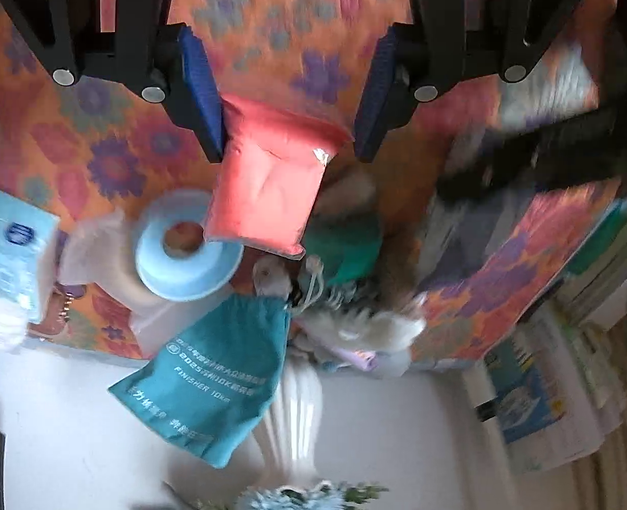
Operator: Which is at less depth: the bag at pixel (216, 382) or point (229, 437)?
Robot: point (229, 437)
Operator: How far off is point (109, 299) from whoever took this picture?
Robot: 25 cm
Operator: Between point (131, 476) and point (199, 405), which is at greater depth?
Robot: point (131, 476)
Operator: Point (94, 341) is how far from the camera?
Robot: 30 cm
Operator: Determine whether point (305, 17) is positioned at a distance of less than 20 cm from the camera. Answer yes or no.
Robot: yes
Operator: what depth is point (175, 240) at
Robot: 21 cm
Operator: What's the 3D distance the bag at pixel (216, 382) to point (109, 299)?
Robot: 14 cm
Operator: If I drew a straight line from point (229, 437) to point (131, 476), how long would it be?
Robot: 31 cm
